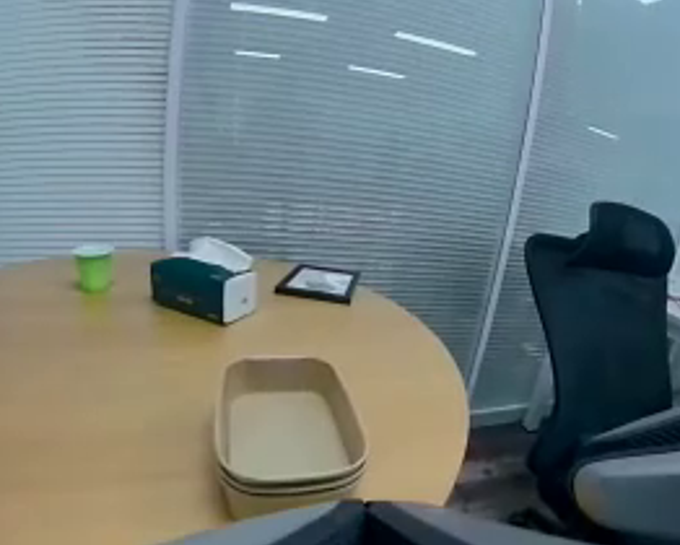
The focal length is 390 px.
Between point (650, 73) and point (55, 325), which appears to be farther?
point (650, 73)

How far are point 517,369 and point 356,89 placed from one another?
4.091 feet

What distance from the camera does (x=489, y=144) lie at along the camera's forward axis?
120.9cm

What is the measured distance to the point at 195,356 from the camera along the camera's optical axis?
1.612ft

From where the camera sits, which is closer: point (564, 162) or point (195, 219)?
point (195, 219)

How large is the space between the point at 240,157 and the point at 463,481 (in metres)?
1.305

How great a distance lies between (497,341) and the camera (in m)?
1.453

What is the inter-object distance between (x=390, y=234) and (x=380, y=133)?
1.016ft

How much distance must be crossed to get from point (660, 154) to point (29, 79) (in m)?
2.233

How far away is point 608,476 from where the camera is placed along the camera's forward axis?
0.116 meters

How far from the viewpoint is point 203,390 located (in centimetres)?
42.2

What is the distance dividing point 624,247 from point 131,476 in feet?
3.472

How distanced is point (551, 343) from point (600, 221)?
31.1 centimetres

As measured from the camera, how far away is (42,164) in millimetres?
938

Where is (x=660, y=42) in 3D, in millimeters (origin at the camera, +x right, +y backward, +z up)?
(1270, -1210, 967)

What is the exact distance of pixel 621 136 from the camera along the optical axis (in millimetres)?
1300

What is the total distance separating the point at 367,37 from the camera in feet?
3.412

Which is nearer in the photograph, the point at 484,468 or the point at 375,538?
the point at 375,538

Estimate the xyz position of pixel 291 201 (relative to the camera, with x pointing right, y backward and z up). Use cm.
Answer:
(-13.9, -113.6, 20.8)

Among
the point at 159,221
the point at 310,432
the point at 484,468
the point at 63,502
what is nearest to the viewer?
the point at 63,502

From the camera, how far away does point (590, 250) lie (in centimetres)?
83.4

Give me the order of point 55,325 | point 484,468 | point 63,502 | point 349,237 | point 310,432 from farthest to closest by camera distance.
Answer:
point 484,468 → point 349,237 → point 55,325 → point 310,432 → point 63,502

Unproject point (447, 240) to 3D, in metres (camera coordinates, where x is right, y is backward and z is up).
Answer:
(0.357, -1.280, 0.112)
